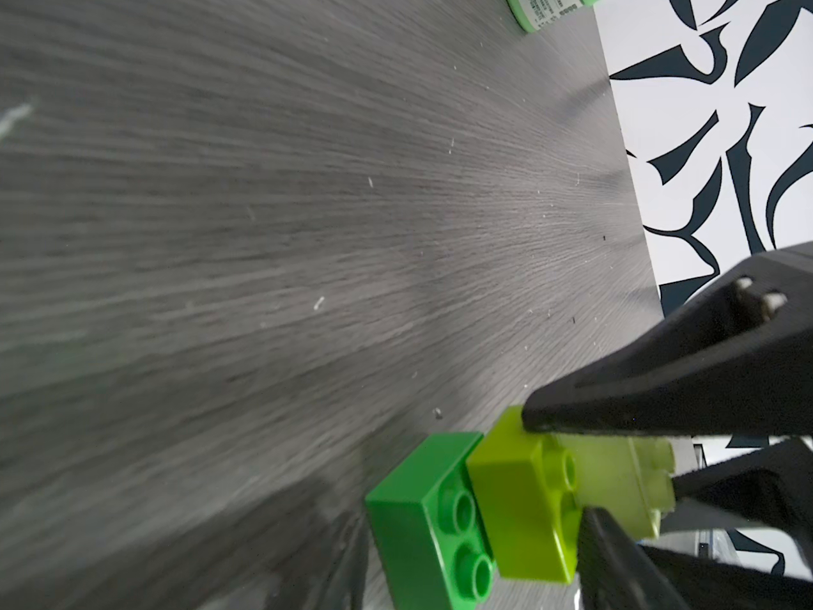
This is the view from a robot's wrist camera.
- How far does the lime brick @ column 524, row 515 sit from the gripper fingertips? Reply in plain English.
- Distance is 0.6 in.
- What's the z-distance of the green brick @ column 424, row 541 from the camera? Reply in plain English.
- The depth is 3.7 in.
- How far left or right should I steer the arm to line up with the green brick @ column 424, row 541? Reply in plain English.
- 0.4 in left, roughly.
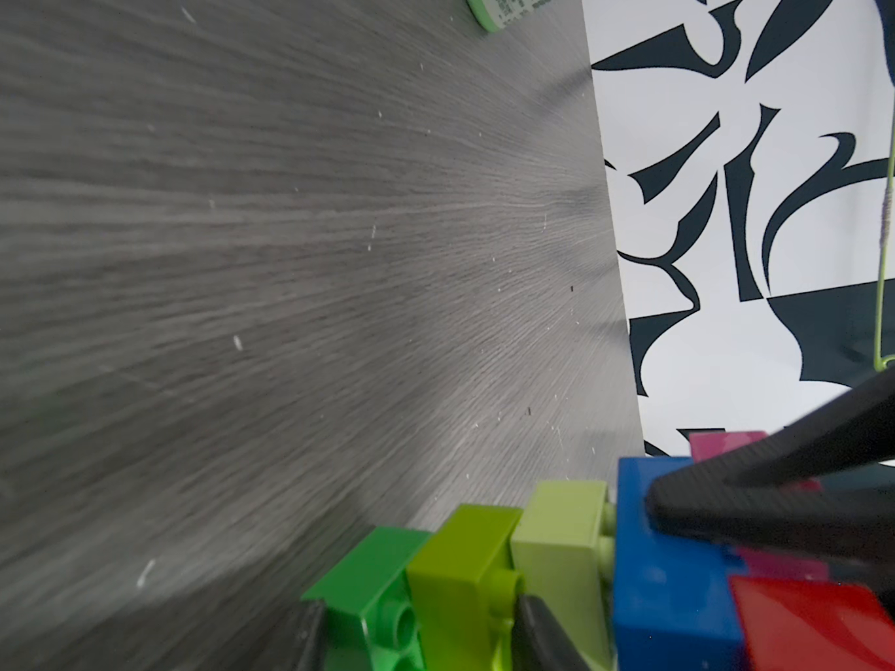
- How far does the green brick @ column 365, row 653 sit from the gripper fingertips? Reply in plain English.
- Distance is 0.7 in.
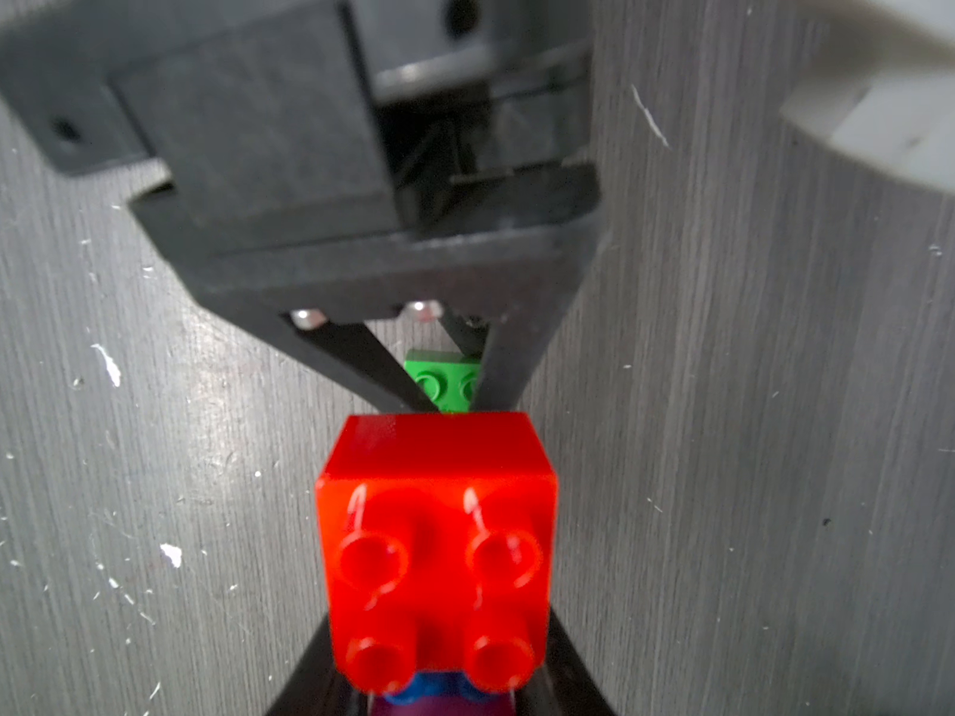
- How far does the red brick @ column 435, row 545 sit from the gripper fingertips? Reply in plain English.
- Distance is 1.8 in.
